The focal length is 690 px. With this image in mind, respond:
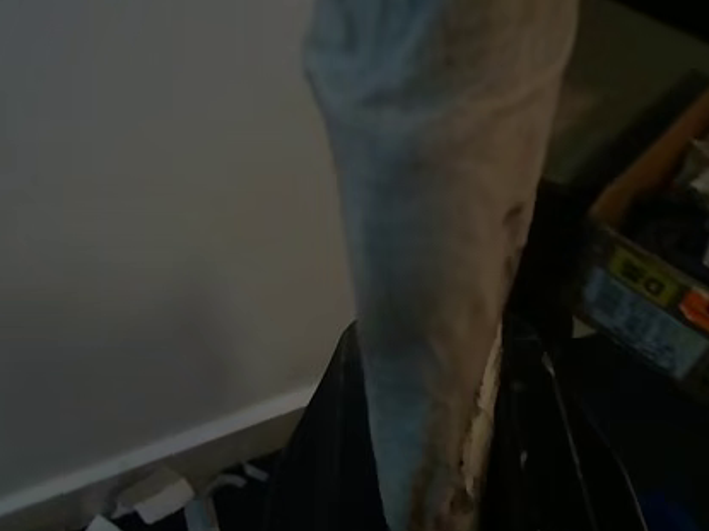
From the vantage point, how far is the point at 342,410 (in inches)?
2.82

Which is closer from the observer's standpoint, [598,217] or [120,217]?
[120,217]

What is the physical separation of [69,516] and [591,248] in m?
0.567

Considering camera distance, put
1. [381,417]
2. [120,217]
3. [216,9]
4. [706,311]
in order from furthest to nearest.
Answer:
[706,311]
[120,217]
[216,9]
[381,417]

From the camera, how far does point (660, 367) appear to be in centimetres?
71.2

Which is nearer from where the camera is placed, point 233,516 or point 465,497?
point 465,497

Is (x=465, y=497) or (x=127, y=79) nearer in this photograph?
(x=465, y=497)

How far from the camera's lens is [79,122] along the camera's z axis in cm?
34.1

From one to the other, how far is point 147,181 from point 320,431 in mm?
338

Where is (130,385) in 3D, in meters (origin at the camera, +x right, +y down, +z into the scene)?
(-0.173, 0.093, 0.535)

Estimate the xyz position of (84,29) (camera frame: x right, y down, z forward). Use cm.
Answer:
(-12.0, -10.5, 30.5)

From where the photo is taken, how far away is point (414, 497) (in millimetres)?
62

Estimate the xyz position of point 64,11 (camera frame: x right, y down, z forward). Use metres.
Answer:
(-0.125, -0.110, 0.295)

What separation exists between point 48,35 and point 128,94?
4.7cm

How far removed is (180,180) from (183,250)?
0.199 ft

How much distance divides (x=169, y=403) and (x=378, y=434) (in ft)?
1.799

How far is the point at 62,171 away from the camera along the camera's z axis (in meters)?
0.360

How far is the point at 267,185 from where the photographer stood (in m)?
0.417

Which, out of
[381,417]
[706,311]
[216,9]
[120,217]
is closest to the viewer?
[381,417]

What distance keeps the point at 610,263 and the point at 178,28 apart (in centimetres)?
50.0

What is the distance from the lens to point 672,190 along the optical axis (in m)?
0.756

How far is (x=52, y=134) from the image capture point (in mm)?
341

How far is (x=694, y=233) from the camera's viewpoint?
67.2 cm
